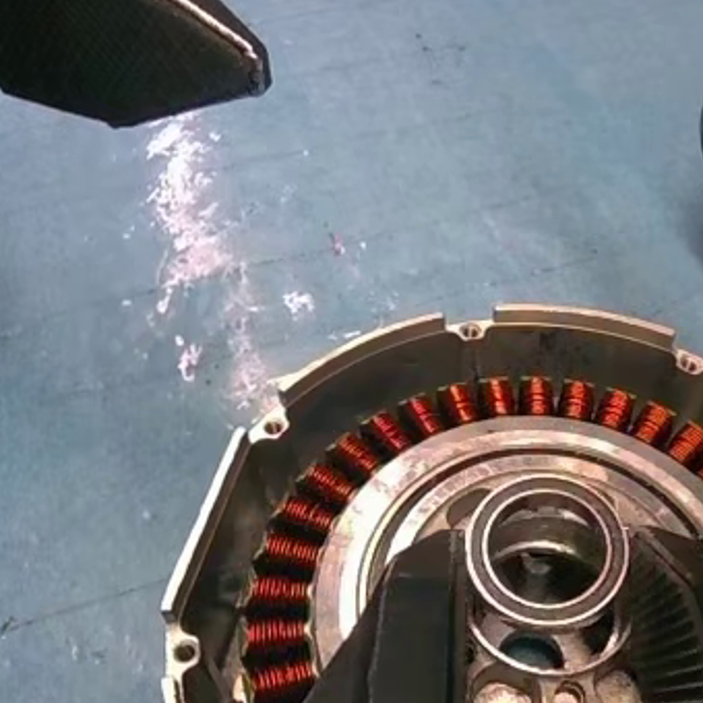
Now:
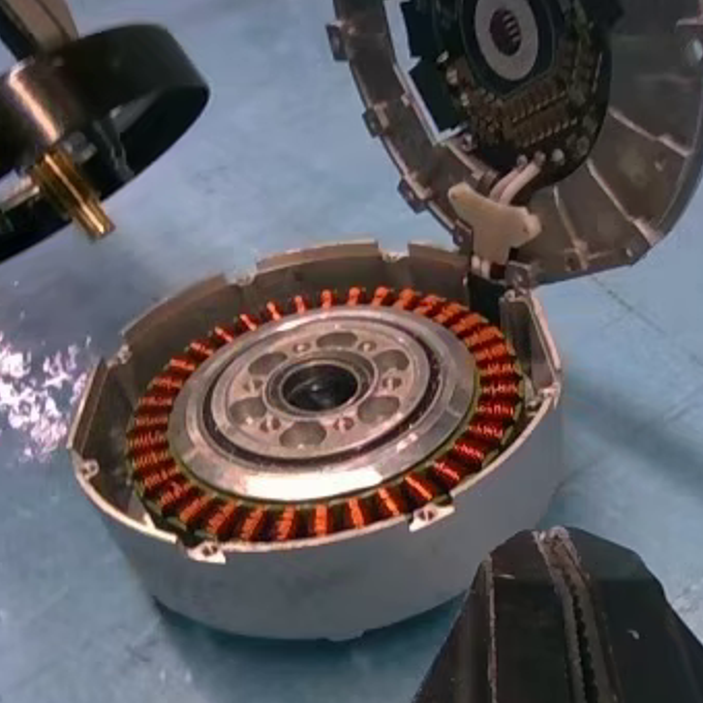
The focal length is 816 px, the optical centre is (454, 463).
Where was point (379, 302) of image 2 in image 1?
[651, 438]
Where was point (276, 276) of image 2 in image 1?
[516, 333]
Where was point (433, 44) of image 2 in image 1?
out of view
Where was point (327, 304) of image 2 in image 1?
[577, 413]
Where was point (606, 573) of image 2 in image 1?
on the gripper
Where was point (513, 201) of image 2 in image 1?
out of view
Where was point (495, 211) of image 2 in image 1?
out of view
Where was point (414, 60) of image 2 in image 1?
out of view
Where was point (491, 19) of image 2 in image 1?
out of view
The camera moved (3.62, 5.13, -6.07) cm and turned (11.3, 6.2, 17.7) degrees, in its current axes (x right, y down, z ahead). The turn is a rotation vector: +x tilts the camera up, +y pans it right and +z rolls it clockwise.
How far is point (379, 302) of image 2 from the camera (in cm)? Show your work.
In image 1: (651, 438)
Lens distortion: small
With the camera's turn undone = (651, 438) rotated by (-11.3, -6.2, -17.7) degrees = (570, 552)
Shift in y = 552 − 302 = 250 px
Pixels from centre = 552 − 463 = 89 px
Depth = (focal length × move down − pixels from centre × move ahead) / shift = (816 × 5.13 − 89 × (-6.07)) / 250 = (4186.08 − (-540.23)) / 250 = 4726.31 / 250 = 18.9 cm
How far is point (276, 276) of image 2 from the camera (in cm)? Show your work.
In image 1: (516, 333)
Lens distortion: small
With the camera's turn undone = (516, 333) rotated by (-11.3, -6.2, -17.7) degrees = (411, 494)
Shift in y = 494 − 276 = 218 px
Pixels from centre = 494 − 463 = 31 px
Depth = (focal length × move down − pixels from centre × move ahead) / shift = (816 × 5.13 − 31 × (-6.07)) / 218 = (4186.08 − (-188.17)) / 218 = 4374.25 / 218 = 20.1 cm
